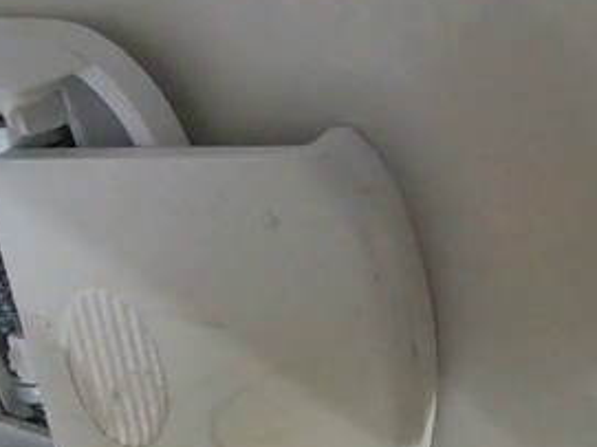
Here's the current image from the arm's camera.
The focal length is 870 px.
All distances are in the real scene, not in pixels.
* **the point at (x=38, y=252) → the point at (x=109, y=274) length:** 0.8 centimetres
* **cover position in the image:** (x=236, y=338)
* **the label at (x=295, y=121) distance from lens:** no label in view
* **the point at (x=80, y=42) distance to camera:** 8.9 centimetres
